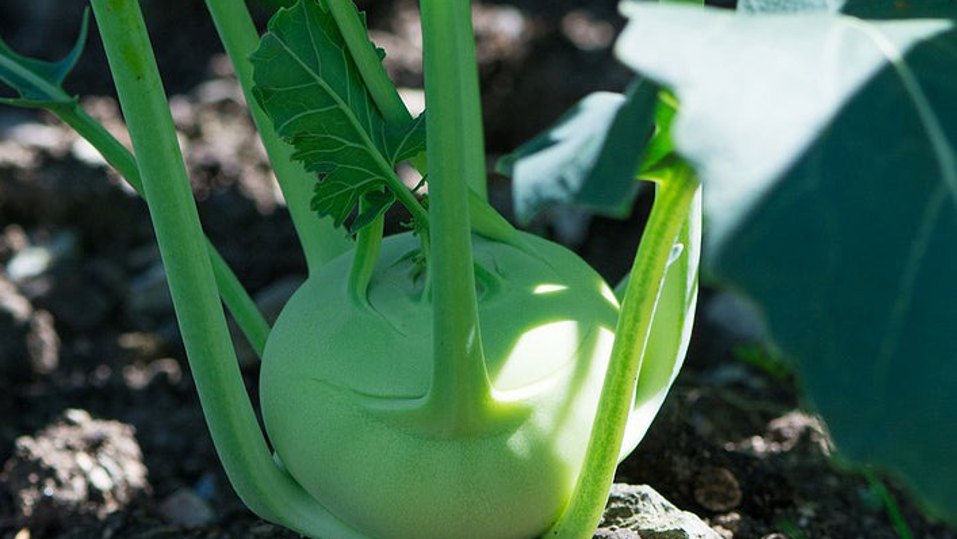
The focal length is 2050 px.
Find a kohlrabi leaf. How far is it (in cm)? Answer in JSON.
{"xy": [330, 114], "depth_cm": 45.6}
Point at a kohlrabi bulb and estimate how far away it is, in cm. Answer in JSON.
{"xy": [387, 382], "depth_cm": 45.5}
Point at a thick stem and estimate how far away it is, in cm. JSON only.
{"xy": [236, 37], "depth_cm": 50.1}
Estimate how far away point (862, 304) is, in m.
0.369
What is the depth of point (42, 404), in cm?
62.9
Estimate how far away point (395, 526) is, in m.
0.463
